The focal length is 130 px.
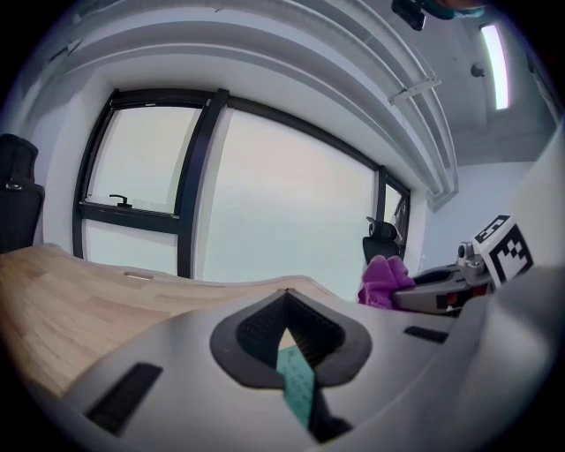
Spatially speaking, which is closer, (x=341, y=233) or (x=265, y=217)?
(x=265, y=217)

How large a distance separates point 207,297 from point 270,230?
0.574m

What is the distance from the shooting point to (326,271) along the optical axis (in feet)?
3.375

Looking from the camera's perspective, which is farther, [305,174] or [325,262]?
[325,262]

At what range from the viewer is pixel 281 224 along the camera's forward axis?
86.9 centimetres

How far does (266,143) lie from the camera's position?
791 mm

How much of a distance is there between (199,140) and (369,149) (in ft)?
4.111

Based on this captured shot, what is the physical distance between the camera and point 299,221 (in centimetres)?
91.1

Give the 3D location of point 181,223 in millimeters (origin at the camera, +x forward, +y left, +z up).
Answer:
(585, 513, 9)

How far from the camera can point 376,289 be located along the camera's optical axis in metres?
0.148

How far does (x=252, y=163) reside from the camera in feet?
2.549

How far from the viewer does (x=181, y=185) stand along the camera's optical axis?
57.6cm

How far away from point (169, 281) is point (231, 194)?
559mm

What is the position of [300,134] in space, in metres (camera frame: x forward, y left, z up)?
(0.862, -0.136, 0.669)

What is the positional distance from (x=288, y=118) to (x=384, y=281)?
1013mm

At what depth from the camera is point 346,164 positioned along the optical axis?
1.017 m

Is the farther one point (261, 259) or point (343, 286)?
point (343, 286)
